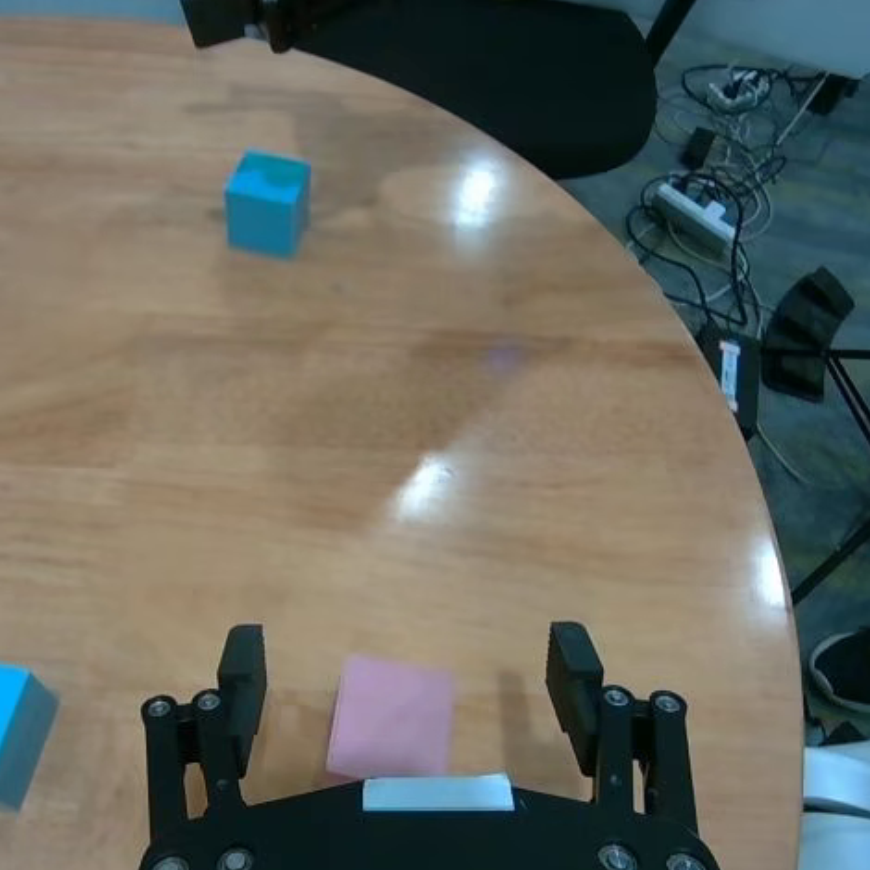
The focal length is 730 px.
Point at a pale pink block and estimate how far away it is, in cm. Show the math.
Position in the image: (393, 717)
Edges: (336, 714), (451, 730)
Size in pixels = √((451 - 336)² + (730 - 714)²) = 116 px
Physical size ≈ 3.0 cm
Distance from the camera = focal length × physical size / size in pixels = 730 × 3.0 / 116 = 18.9 cm
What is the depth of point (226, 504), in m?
0.251
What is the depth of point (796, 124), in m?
1.910
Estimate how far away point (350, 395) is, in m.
0.283
